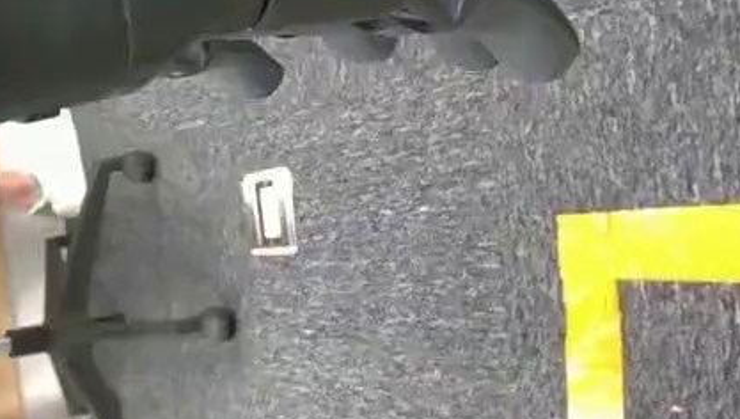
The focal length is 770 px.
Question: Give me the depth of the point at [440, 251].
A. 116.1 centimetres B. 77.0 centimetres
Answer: B

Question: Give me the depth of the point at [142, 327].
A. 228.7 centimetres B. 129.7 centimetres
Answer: B

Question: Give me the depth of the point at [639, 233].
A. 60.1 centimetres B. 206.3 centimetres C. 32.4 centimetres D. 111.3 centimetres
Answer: A

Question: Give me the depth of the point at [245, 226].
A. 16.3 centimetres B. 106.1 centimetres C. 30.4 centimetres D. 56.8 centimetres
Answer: B

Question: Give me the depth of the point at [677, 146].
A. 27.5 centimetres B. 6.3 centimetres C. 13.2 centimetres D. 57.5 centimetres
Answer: D

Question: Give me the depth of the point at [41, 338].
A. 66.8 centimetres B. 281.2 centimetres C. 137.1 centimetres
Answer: C

